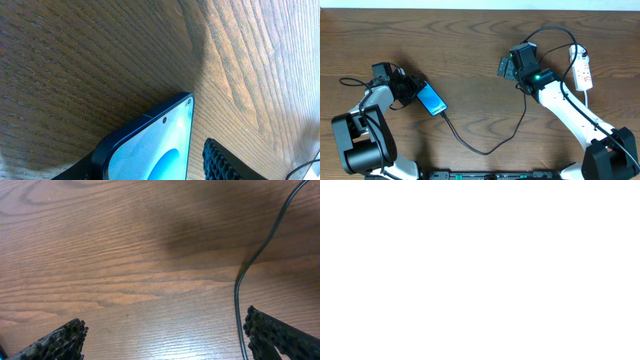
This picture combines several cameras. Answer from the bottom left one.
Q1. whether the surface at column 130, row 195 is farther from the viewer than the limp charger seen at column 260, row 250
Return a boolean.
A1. True

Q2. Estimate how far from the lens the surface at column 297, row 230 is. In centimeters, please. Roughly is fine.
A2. Roughly 20 centimeters.

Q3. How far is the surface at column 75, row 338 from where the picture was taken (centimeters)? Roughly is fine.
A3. It's about 9 centimeters away.

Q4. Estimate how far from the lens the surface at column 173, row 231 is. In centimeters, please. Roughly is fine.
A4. 24 centimeters.

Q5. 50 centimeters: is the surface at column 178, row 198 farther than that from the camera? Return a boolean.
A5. False

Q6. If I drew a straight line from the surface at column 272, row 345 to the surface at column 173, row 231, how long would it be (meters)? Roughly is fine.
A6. It comes to 0.20 meters.

